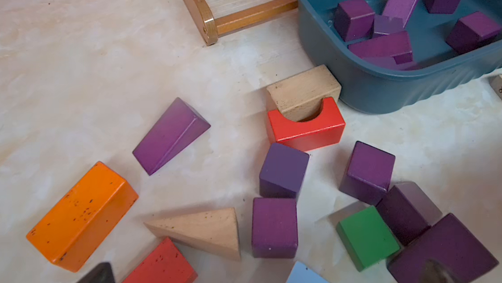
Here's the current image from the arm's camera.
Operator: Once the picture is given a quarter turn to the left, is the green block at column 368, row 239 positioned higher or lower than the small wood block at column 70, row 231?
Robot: higher
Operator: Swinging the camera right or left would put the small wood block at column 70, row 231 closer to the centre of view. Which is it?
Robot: left
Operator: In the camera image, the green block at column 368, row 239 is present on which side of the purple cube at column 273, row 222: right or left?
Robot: right
